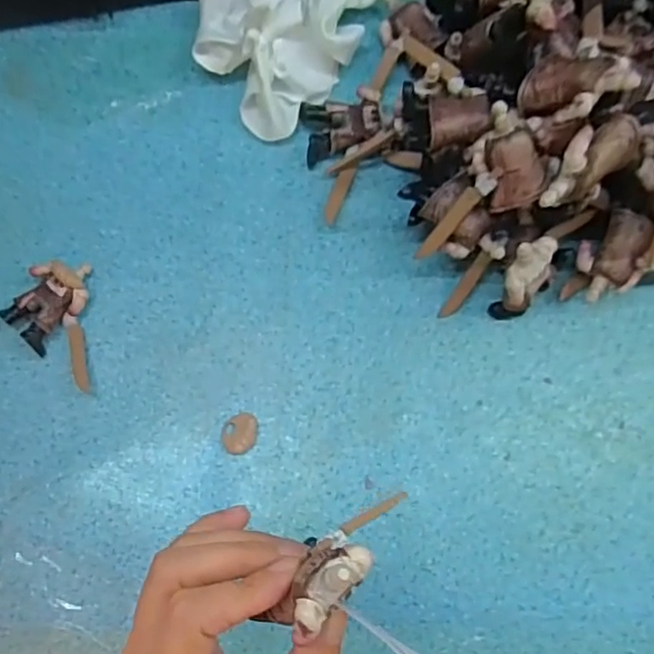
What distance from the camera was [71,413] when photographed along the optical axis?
1.169 feet

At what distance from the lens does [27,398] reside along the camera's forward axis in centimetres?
35.8

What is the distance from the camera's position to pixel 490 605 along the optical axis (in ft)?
1.140

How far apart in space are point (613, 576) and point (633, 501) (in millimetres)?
44

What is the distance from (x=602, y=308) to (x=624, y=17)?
0.503 ft

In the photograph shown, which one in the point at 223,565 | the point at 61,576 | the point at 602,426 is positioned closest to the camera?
the point at 223,565

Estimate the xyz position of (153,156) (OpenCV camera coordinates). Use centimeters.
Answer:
(-11.1, -10.5, 40.5)

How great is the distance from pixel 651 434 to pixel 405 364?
0.144m

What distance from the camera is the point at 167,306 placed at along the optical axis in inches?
14.96

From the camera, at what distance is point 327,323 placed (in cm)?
38.3

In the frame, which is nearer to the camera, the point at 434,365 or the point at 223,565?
the point at 223,565

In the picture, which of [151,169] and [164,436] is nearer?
[164,436]

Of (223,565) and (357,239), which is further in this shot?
(357,239)

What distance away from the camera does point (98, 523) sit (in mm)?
337

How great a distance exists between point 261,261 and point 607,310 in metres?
0.205

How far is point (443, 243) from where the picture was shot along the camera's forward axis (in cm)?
36.4

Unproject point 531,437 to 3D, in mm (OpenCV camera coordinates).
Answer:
(116, 66, 374)

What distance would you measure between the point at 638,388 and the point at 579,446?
47 millimetres

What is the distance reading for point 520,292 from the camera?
0.349 m

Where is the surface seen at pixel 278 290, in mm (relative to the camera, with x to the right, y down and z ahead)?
(-32, -20, 386)

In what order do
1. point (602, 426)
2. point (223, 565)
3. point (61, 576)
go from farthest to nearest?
1. point (602, 426)
2. point (61, 576)
3. point (223, 565)

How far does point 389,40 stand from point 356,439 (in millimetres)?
239

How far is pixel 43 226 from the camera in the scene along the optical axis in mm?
389
